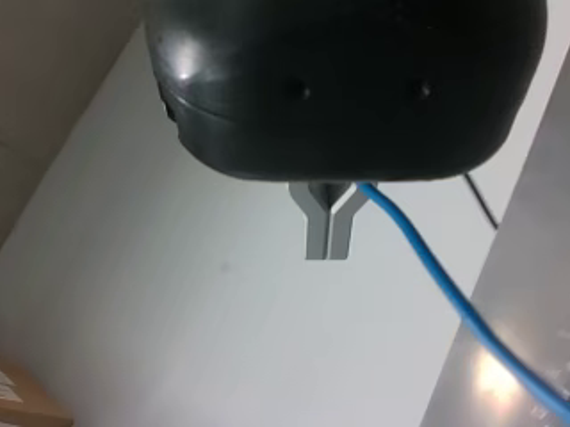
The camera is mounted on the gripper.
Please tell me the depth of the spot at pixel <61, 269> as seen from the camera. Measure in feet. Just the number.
5.8
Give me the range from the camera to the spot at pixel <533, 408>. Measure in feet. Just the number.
0.8
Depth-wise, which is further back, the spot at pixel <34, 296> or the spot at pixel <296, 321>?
spot at pixel <34, 296>
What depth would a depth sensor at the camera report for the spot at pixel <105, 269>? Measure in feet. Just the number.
5.4
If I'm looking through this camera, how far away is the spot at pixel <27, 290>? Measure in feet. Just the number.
6.0
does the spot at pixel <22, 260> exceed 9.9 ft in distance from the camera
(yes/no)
no
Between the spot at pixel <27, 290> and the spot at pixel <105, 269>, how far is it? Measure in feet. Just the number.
1.2
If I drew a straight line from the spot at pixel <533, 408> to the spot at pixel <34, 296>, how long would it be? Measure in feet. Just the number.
5.9
